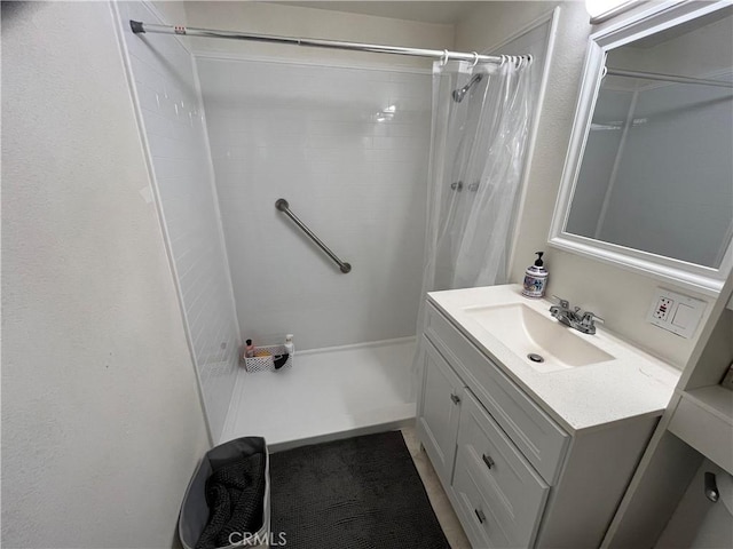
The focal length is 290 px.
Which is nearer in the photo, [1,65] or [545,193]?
[1,65]

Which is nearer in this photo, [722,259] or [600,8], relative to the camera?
[722,259]

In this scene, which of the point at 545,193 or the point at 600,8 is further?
the point at 545,193

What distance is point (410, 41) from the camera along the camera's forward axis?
1.74 m

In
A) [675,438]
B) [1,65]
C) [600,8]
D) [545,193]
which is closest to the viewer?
[1,65]

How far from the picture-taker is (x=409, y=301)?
91.4 inches

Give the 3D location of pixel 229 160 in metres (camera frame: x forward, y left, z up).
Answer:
(1.71, 0.81, 0.68)

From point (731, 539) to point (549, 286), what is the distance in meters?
0.80

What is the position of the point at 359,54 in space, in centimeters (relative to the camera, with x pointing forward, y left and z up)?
(170, 4, 130)

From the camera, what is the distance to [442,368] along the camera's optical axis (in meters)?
1.17

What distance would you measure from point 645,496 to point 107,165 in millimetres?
1623

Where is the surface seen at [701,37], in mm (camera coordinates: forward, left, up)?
(756, -879, 623)

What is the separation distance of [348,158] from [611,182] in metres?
1.36

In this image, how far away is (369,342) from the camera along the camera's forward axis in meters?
2.37

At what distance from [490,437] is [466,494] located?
36 cm

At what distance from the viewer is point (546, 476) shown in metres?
0.69

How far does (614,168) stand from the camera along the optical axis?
38.3 inches

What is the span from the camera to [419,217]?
2.11 metres

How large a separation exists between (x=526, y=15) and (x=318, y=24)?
1.05 metres

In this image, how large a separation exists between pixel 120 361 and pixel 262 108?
151cm

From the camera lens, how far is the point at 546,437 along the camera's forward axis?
68 cm

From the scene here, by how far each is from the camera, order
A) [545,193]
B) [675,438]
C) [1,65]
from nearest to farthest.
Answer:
[1,65]
[675,438]
[545,193]

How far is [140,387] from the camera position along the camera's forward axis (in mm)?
802
